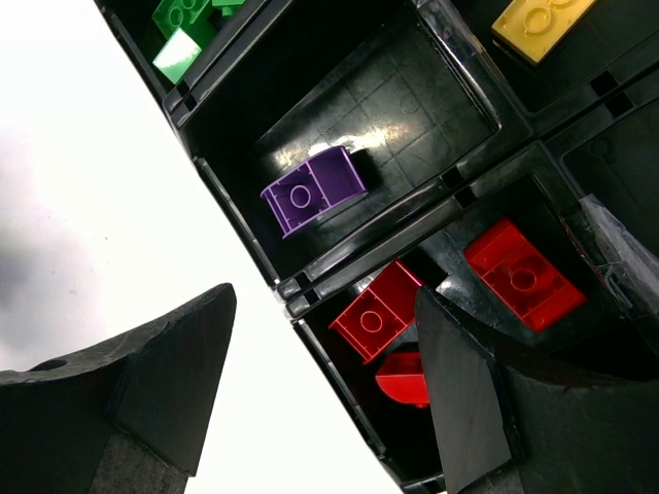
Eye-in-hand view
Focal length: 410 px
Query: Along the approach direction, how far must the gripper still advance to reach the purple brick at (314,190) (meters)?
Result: 0.095 meters
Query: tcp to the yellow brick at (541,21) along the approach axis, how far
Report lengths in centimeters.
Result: 14.5 centimeters
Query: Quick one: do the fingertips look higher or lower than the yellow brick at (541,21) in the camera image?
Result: lower
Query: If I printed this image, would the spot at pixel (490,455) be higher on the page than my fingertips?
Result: no
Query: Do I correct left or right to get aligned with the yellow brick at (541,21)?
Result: right
